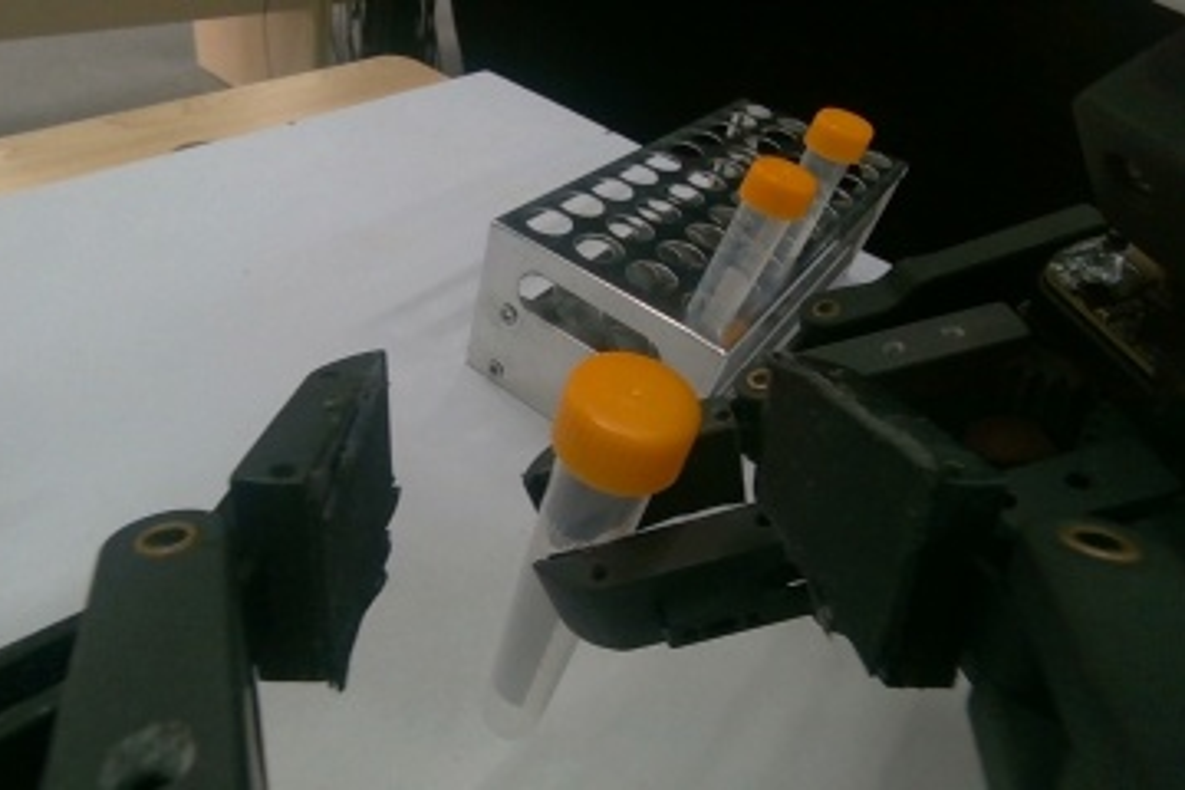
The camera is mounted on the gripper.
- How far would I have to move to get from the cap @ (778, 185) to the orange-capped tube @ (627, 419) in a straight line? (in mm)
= 144
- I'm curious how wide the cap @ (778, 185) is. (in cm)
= 2.1
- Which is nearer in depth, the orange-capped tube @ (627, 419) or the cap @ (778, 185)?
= orange-capped tube
